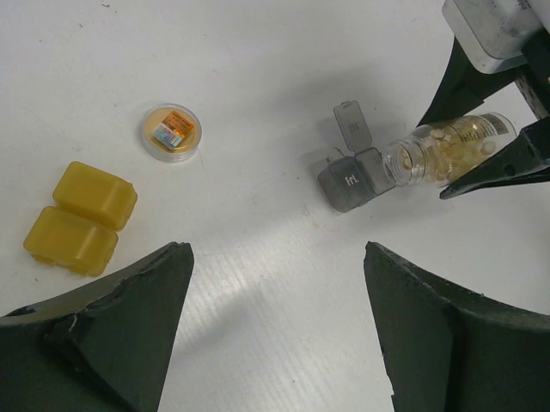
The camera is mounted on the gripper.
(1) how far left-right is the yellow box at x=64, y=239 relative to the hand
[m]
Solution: 0.112 m to the left to line up with the yellow box at x=64, y=239.
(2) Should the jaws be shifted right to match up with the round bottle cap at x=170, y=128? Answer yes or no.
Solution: no
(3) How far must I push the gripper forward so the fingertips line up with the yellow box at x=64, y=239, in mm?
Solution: Estimated 17 mm.
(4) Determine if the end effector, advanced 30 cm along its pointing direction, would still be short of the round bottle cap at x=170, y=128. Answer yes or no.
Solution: no
